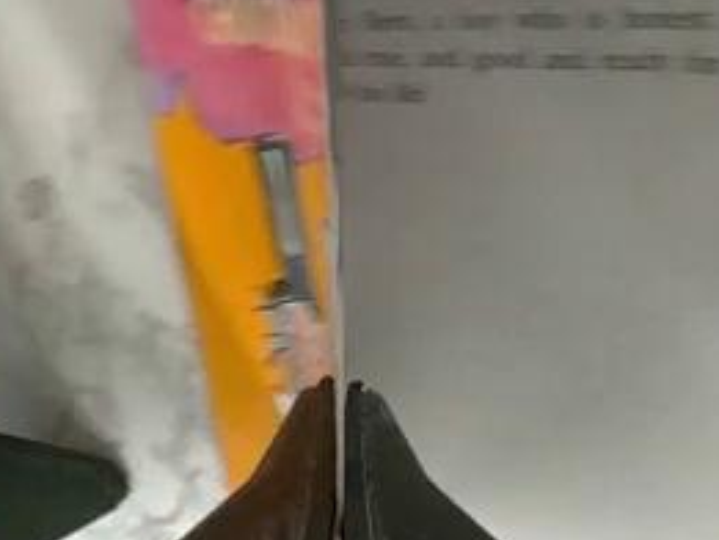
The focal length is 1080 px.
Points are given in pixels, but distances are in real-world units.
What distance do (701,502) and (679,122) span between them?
0.226 ft

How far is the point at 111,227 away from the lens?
238 millimetres

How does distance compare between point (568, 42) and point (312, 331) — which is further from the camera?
point (312, 331)

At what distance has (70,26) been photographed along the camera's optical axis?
221mm

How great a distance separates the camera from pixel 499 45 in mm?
175

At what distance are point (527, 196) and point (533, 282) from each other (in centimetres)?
1.6

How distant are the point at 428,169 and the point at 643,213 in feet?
0.13

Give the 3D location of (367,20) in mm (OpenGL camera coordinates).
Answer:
(1, 43, -186)

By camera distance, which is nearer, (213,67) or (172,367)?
(213,67)

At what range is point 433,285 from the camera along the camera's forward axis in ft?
0.66

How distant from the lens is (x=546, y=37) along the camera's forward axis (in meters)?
0.17

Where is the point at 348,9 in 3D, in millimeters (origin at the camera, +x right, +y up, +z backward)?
(-2, 45, -187)

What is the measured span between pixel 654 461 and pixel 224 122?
98mm

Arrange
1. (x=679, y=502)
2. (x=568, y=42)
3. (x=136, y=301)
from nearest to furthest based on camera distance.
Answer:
(x=568, y=42) < (x=679, y=502) < (x=136, y=301)

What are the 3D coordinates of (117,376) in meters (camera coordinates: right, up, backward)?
(-0.058, -0.025, -0.257)

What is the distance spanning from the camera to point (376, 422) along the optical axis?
0.13m

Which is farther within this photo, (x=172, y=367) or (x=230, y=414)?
(x=172, y=367)

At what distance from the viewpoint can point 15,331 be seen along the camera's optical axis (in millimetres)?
271

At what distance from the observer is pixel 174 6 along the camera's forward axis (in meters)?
0.19

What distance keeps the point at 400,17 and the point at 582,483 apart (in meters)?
0.09

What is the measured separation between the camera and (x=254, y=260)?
0.20 m

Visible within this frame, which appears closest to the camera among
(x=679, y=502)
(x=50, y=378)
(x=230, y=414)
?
(x=679, y=502)
